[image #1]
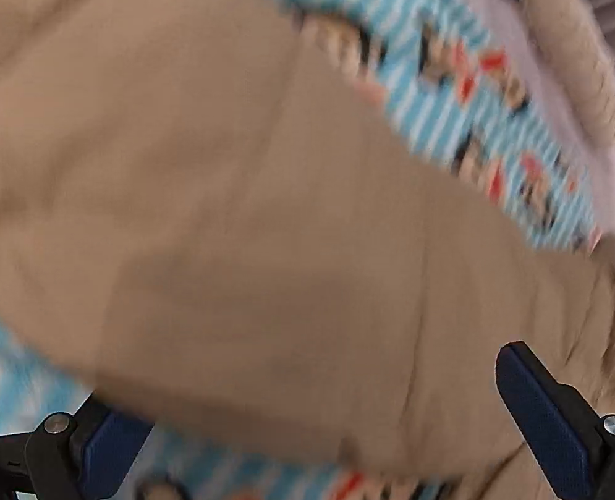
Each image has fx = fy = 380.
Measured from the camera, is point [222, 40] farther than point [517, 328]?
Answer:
Nope.
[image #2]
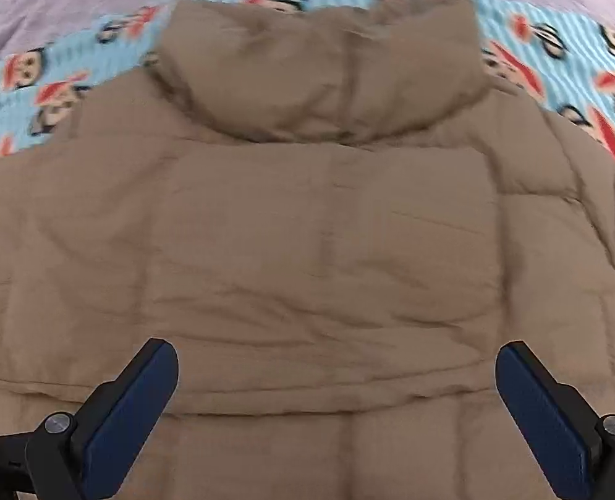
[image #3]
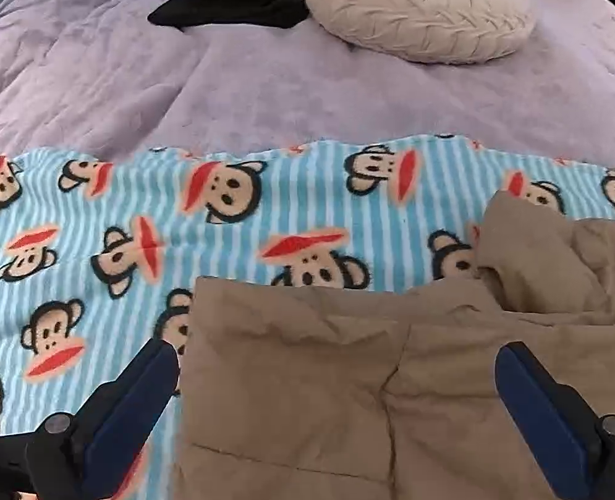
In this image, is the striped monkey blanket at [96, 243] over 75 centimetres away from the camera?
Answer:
Nope.
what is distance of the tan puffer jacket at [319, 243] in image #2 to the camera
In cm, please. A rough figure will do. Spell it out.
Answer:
Twenty centimetres.
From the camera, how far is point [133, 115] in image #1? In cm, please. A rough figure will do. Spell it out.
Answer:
Ten centimetres.
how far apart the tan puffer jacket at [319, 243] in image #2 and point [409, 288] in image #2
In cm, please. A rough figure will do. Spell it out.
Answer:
Five centimetres.
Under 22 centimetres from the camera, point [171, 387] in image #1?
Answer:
Yep.
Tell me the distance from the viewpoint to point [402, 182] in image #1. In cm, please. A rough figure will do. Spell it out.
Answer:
Sixteen centimetres.
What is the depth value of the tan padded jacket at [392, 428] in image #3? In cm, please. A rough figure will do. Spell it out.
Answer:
Nineteen centimetres.
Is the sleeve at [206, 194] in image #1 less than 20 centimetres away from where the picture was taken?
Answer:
Yep.
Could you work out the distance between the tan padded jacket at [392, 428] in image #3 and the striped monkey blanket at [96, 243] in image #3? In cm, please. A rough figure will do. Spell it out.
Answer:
Twenty-eight centimetres.
